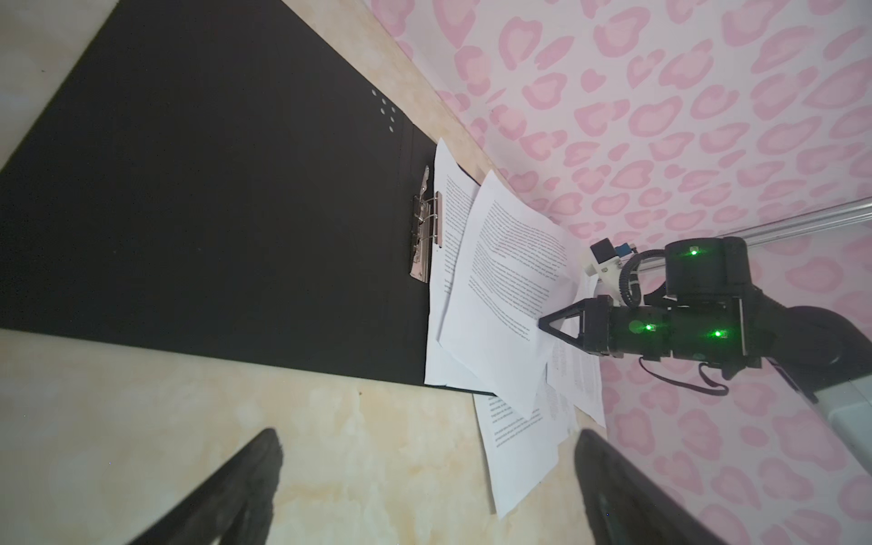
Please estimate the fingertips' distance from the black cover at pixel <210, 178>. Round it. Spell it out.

Twenty-one centimetres

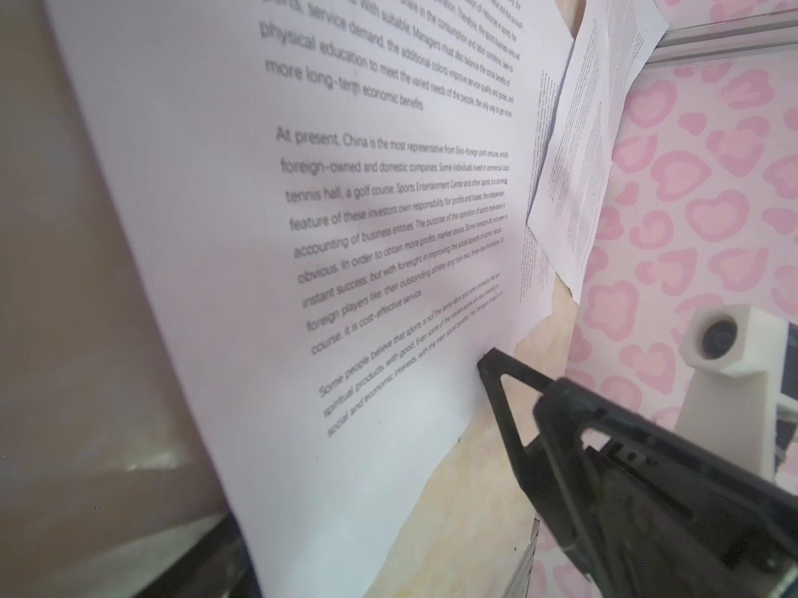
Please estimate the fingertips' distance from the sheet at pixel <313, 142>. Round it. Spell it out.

Nine centimetres

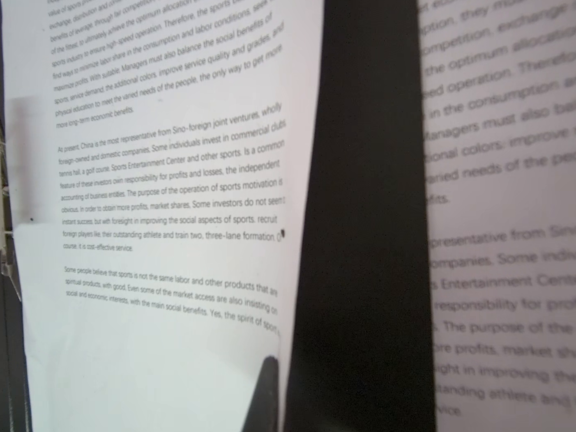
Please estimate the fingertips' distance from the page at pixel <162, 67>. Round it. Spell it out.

Thirteen centimetres

